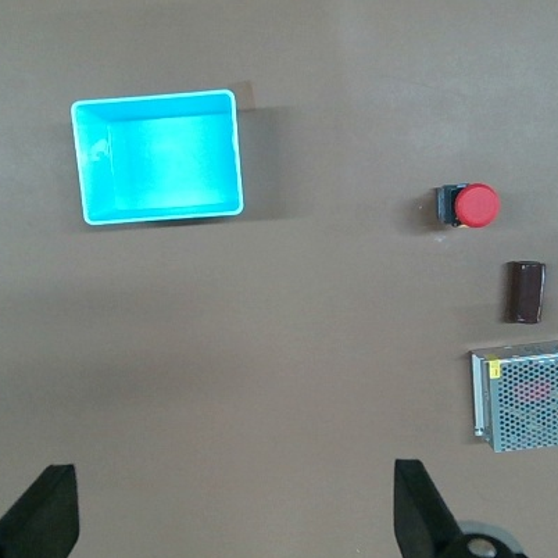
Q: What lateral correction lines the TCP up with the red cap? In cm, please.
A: 19.1 centimetres right
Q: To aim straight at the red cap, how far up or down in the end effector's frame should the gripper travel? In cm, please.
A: 9.2 centimetres up
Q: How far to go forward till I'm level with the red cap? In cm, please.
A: Approx. 32.0 centimetres
